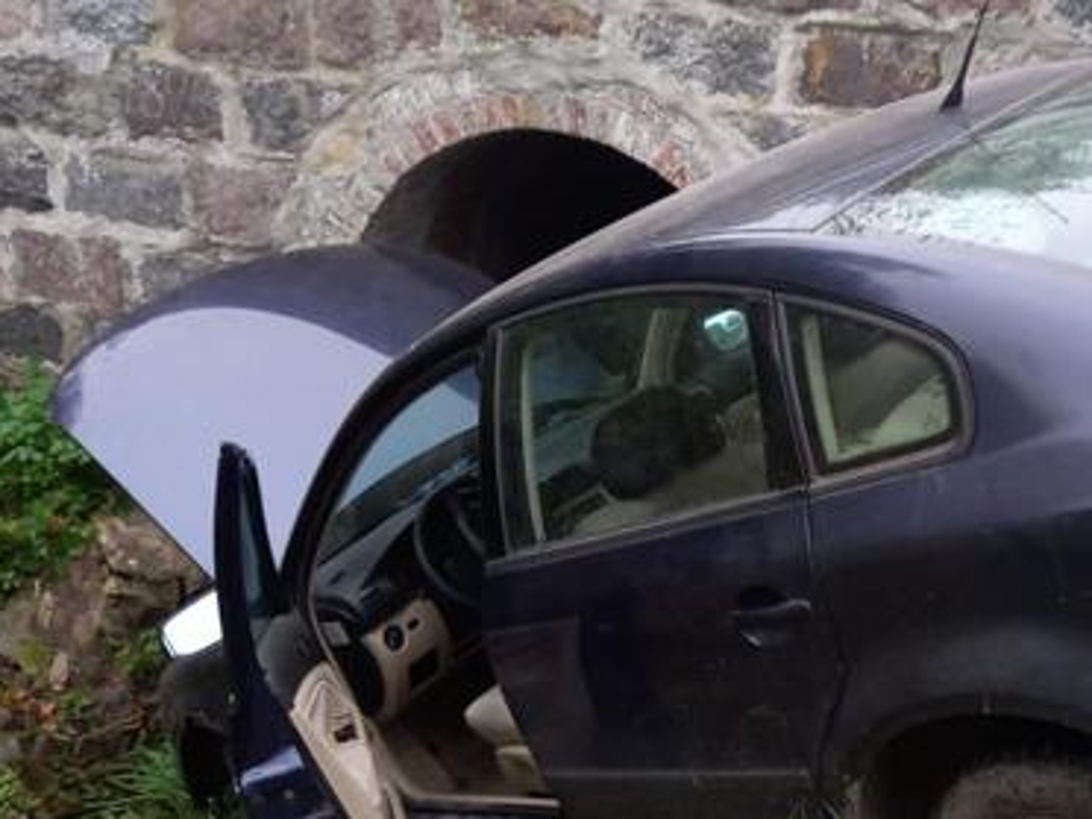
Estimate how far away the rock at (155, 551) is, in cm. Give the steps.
Endpoints: (111, 514), (186, 589)
Real span ≈ 37.1 cm
Apparent span = √((186 − 111)² + (589 − 514)²) = 106 px
Focal length ≈ 1690 px
Depth = focal length × real span / apparent span = 1690 × 37.1 / 106 = 591.5 cm
